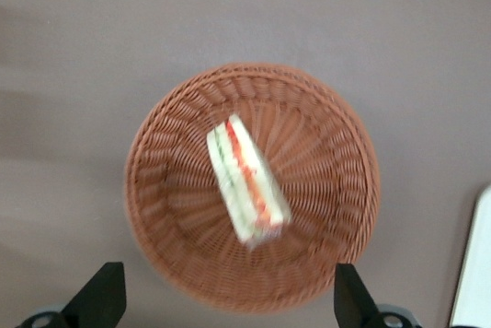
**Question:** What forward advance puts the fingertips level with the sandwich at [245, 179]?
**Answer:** 8.0 inches

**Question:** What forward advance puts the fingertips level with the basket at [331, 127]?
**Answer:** 10.7 inches

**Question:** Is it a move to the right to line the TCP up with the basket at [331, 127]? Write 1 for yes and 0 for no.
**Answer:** 1

